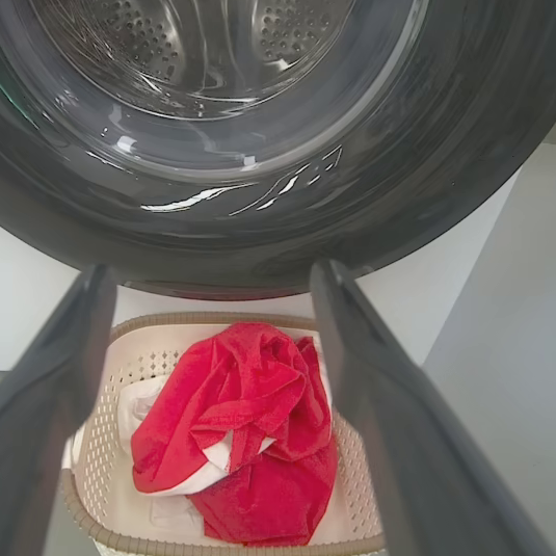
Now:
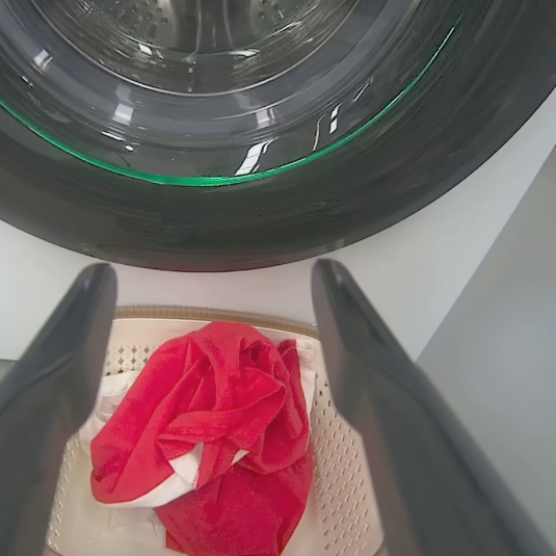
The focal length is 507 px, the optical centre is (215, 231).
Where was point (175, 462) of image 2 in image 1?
[208, 451]
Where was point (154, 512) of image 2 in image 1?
[192, 503]
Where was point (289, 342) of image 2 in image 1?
[307, 339]
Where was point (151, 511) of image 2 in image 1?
[189, 502]
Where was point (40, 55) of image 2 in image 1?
[69, 95]
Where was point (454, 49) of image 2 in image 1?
[428, 65]
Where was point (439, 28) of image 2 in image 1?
[413, 48]
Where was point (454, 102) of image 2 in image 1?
[433, 110]
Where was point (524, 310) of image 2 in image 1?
[537, 302]
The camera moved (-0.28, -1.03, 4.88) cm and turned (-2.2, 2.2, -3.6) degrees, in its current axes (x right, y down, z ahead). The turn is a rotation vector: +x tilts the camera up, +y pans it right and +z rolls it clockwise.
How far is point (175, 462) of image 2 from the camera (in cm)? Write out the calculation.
Same point in image 1: (208, 451)
Lens distortion: small
Without the rotation = (208, 451) rotated by (2.2, -2.2, 3.6) degrees = (176, 427)
Shift in y = 427 − 462 = -35 px
Pixels from centre = 427 − 231 = 196 px
Depth = (focal length × move down − pixels from centre × move ahead) ÷ shift = (507 × (-1.03) − 196 × 4.88) ÷ (-35) = (-522.21 − 956.48) ÷ (-35) = -1478.69 ÷ (-35) = 42.2 cm
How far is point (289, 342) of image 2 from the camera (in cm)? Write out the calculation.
Same point in image 1: (307, 339)
Lens distortion: small
Without the rotation = (307, 339) rotated by (2.2, -2.2, 3.6) degrees = (280, 323)
Shift in y = 323 − 342 = -19 px
Pixels from centre = 323 − 231 = 92 px
Depth = (focal length × move down − pixels from centre × move ahead) ÷ shift = (507 × (-1.03) − 92 × 4.88) ÷ (-19) = (-522.21 − 448.96) ÷ (-19) = -971.17 ÷ (-19) = 51.1 cm
